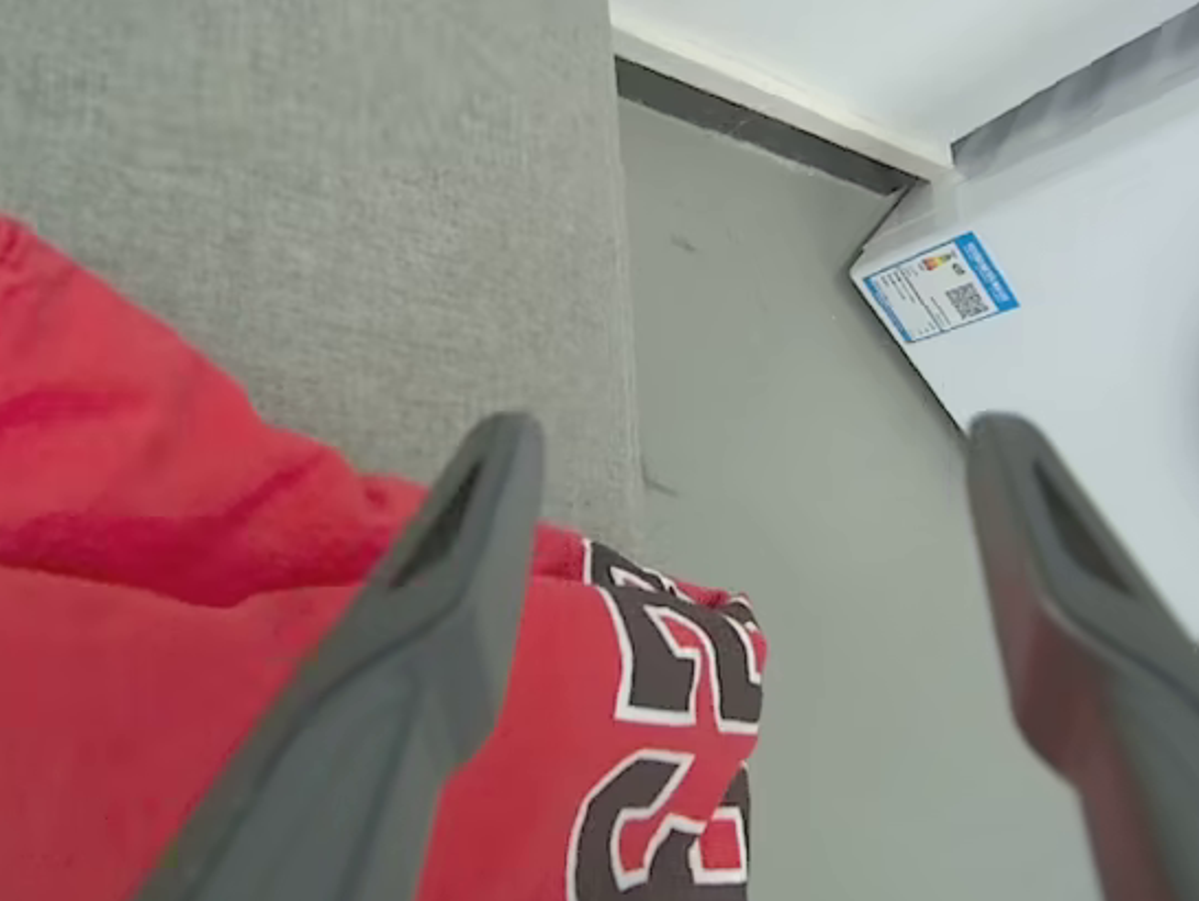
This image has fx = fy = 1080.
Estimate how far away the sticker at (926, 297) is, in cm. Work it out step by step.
Actual span ≈ 9.8 cm
Endpoints: (882, 316), (996, 268)
Span in pixels = √((996 − 882)² + (316 − 268)²) = 124 px
Depth = focal length × actual span ÷ span in pixels = 1080 × 9.8 ÷ 124 = 85.4 cm
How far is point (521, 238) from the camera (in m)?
0.256
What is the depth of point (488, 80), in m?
0.264
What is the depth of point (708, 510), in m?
0.712
